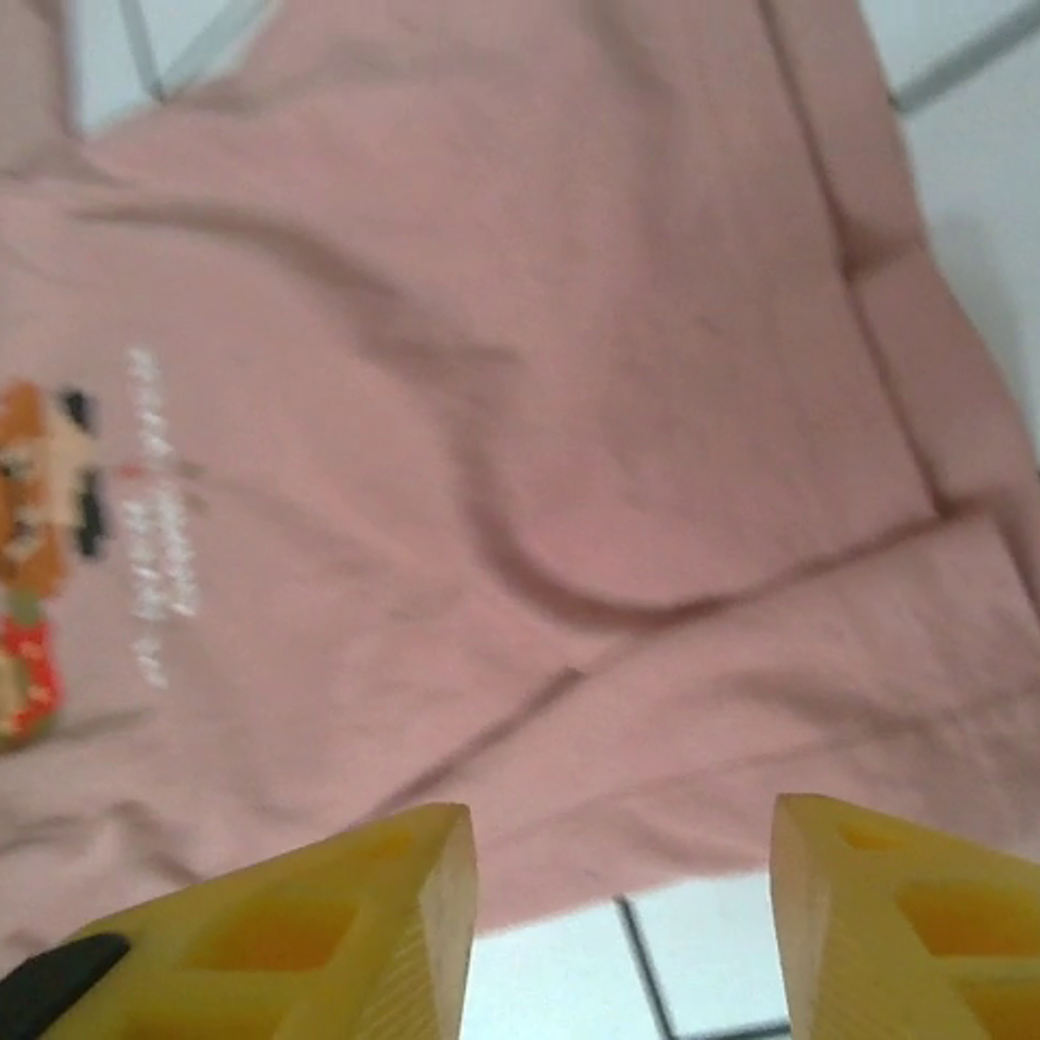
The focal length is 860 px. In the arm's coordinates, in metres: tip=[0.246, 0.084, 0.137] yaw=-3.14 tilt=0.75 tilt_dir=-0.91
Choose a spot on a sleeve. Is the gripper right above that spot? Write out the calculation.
Sleeve: at (928, 694)
Where the gripper would land: (885, 721)
Gap right in the image ~ 0.010 m
Gap up in the image ~ 0.006 m
Image right, in the arm's axes = (cos(yaw), sin(yaw)) = (cos(-3.14), sin(-3.14)) = (-1.000, -0.002)
Image up, in the arm's axes = (-sin(yaw), cos(yaw)) = (0.002, -1.000)
Move = gap right * image right + gap up * image up = 0.010 * (-1.000, -0.002) + 0.006 * (0.002, -1.000) = (-0.010, -0.006) m
Target = tip + move = (0.246, 0.084) + (-0.010, -0.006) = (0.236, 0.078) m
Distance to move = sqrt((-0.010)**2 + (-0.006)**2) = 0.012 m
Lined up (within 0.02 m)? 0.012 < 0.02, so yes
